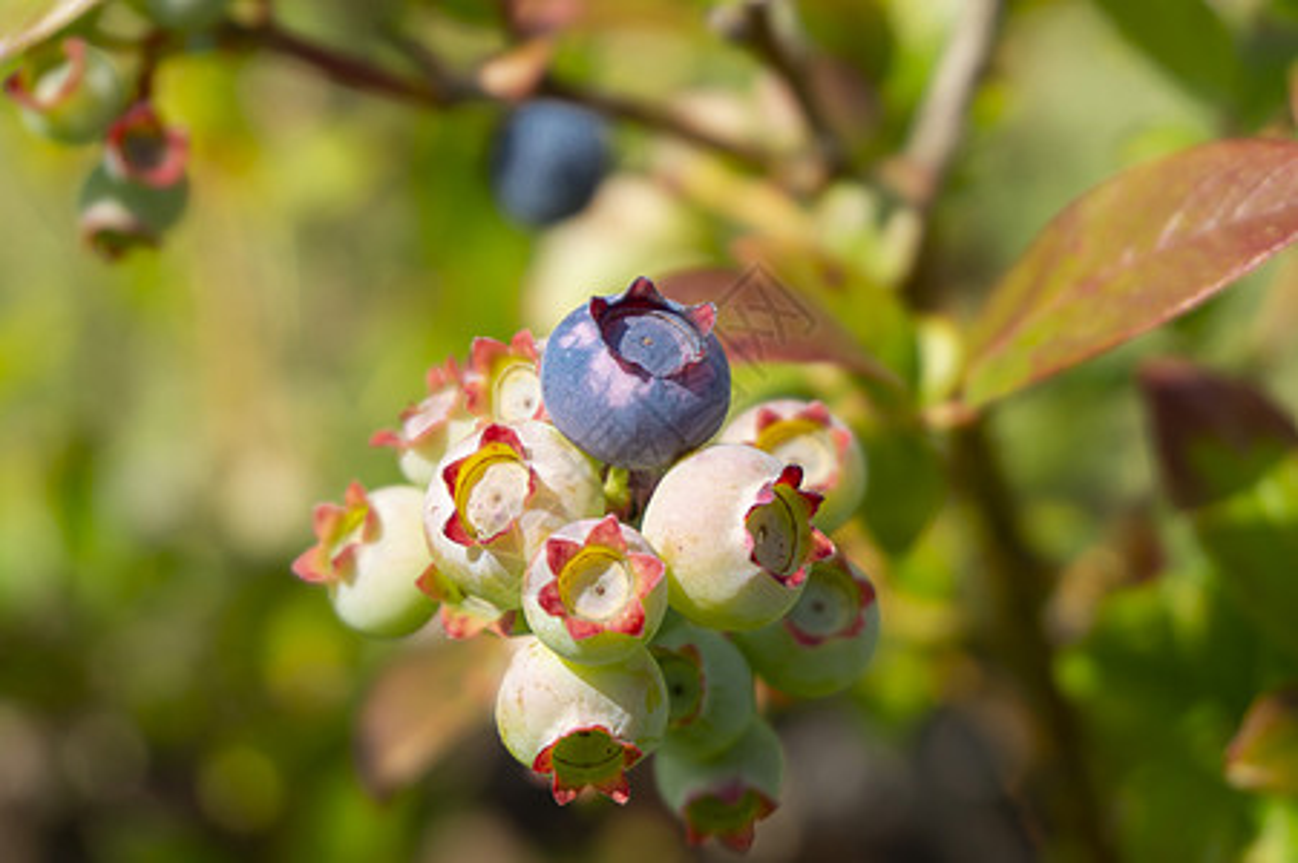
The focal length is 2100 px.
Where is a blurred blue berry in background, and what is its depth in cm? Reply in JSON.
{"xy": [548, 162], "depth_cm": 23.2}
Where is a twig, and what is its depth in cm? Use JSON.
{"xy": [467, 90], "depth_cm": 20.0}
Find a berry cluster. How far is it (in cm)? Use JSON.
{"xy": [617, 550], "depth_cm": 12.9}
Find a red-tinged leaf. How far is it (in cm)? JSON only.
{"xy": [772, 320], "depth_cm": 16.2}
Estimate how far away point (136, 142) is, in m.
0.17
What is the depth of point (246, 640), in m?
0.31
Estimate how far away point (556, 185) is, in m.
0.23
